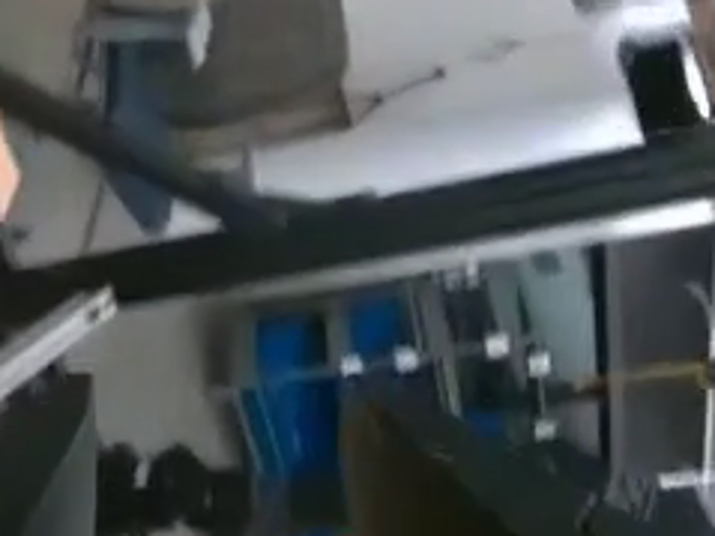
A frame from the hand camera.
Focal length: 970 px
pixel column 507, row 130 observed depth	194.7 in
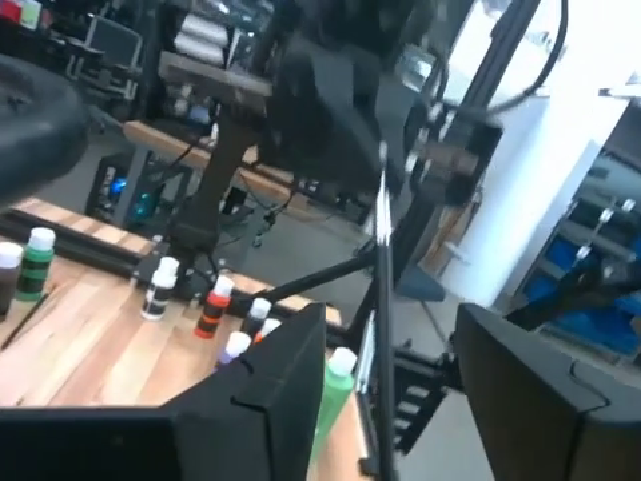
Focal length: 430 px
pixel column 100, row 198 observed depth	101.8 in
